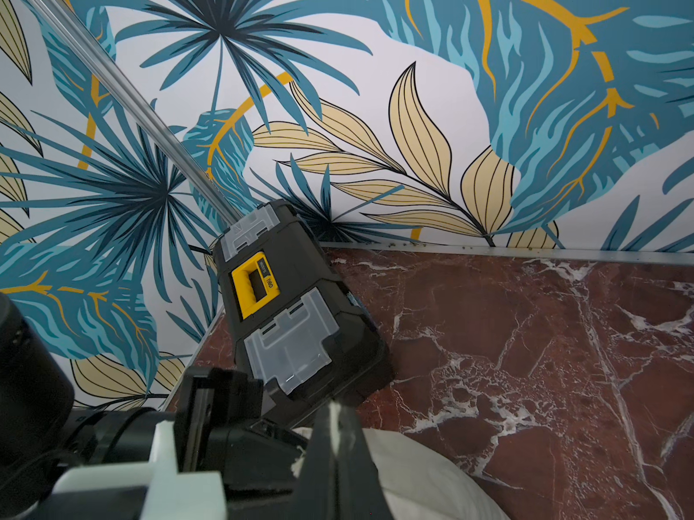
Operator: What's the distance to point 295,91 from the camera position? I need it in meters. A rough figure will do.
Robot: 0.49m from the camera.
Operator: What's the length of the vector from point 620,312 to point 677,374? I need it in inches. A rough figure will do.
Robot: roughly 3in
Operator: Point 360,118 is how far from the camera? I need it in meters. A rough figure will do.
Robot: Close to 0.49m.
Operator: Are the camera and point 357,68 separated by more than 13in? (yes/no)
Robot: Yes
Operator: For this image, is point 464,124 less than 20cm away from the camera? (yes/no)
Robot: No
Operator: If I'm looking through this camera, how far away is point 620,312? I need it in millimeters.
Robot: Point 620,312 sits about 446mm away.
